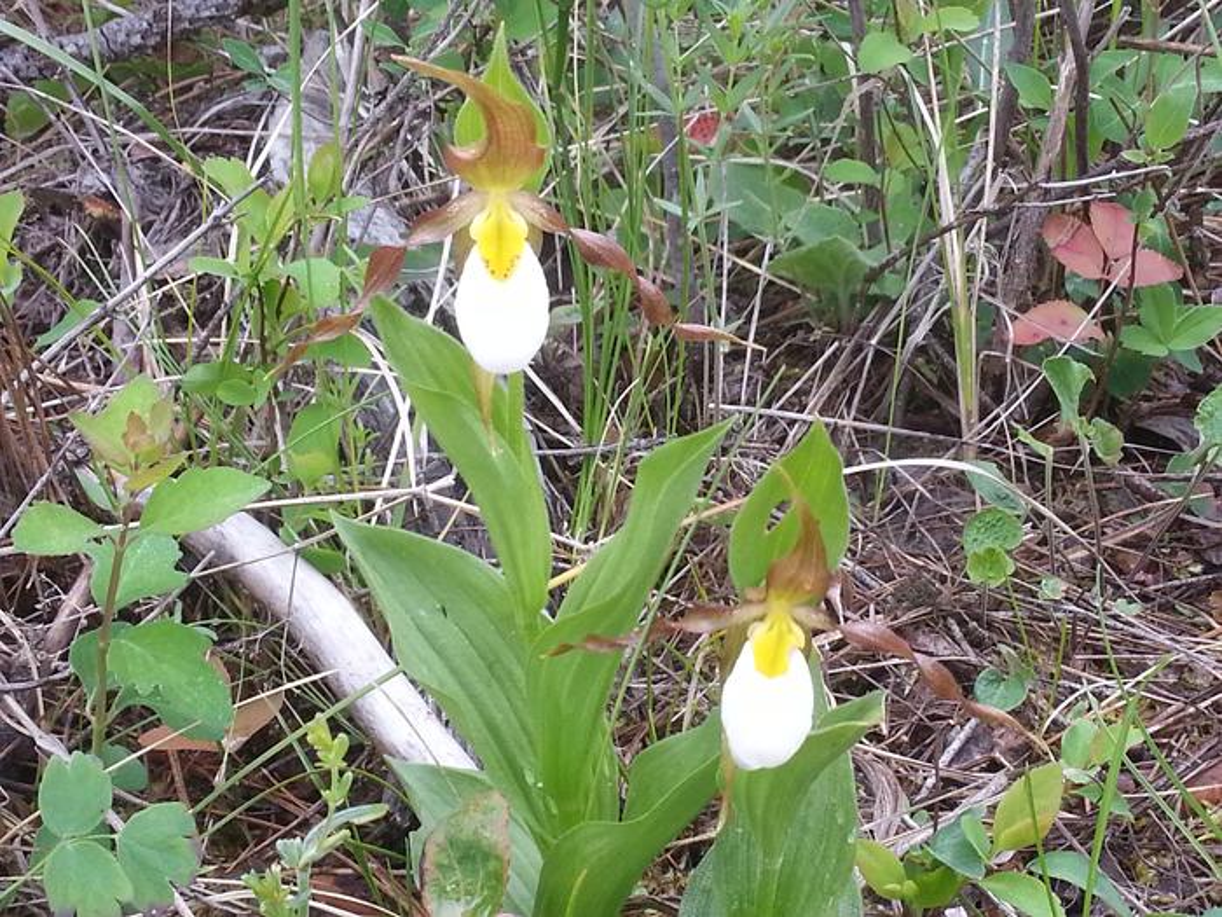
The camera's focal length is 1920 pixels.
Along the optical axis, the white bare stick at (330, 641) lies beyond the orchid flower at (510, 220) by 3.8in.
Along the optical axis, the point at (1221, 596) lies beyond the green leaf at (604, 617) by 8.2in.
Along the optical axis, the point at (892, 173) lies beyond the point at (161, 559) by 11.3in.
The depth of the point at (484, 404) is 24.1in.
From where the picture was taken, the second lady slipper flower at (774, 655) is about 22.6in away.
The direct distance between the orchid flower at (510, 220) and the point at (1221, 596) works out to 14.8in.
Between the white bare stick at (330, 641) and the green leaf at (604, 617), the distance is 6.0in.
